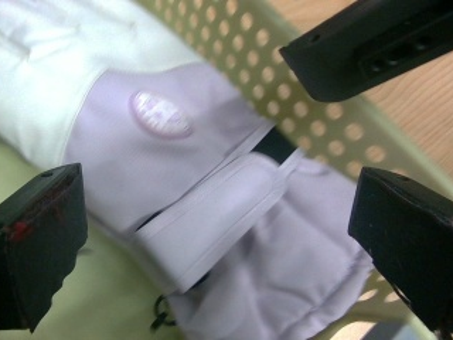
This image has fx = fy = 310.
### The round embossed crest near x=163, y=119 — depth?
5.3 inches

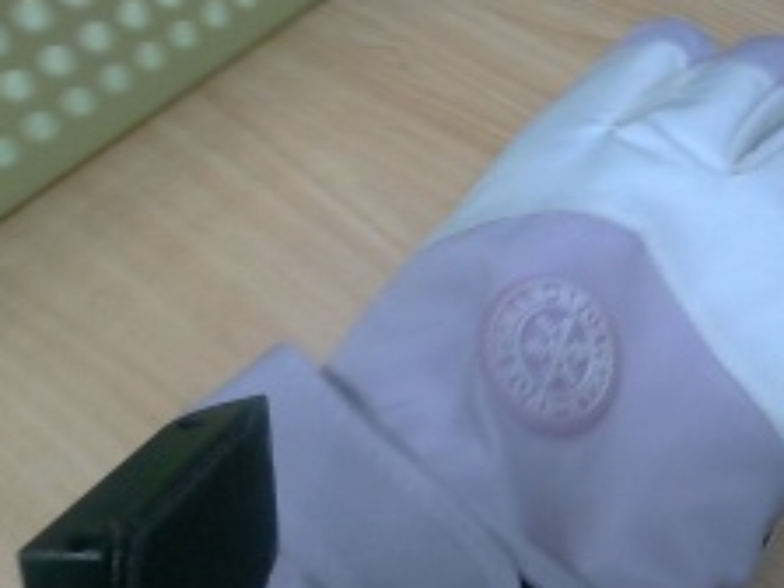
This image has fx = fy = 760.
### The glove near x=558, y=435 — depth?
5.6 inches

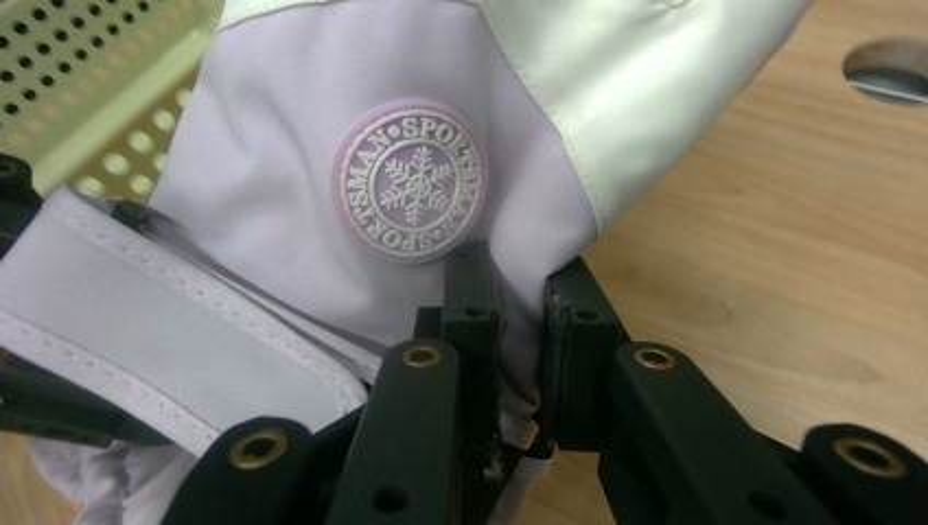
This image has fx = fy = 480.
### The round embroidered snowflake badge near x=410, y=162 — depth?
3.5 inches

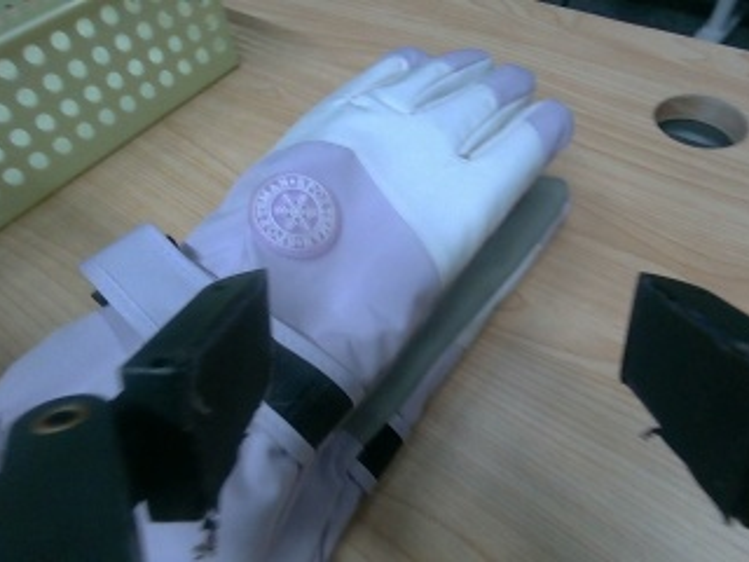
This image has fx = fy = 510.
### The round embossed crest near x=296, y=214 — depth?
6.6 inches

